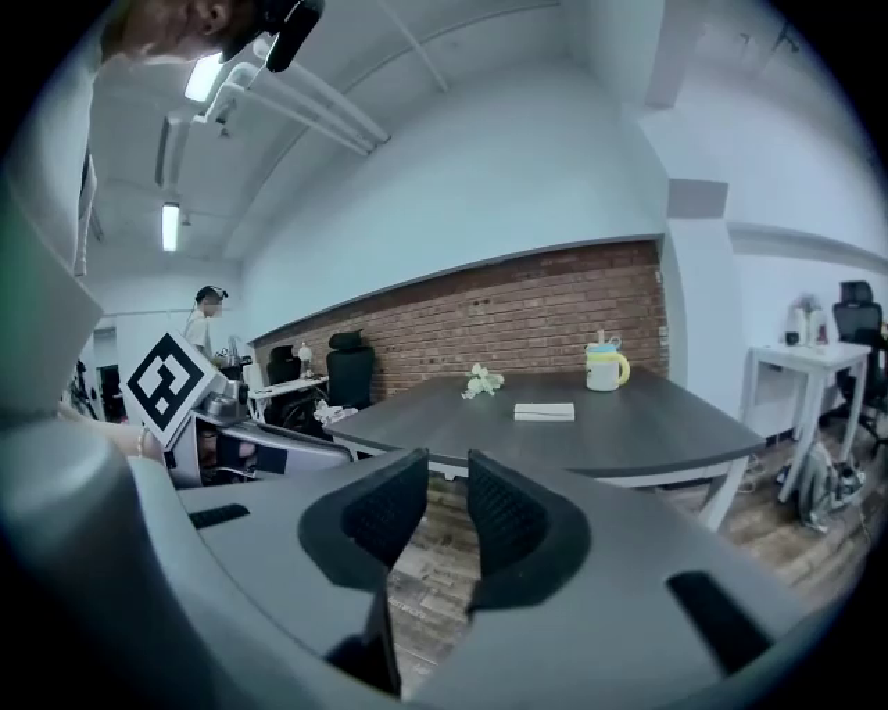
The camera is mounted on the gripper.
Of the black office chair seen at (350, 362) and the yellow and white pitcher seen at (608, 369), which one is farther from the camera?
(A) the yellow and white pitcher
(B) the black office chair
B
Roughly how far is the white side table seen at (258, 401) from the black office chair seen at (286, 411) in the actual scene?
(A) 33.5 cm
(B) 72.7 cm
A
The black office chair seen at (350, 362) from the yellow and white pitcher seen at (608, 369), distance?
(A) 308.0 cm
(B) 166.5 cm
B
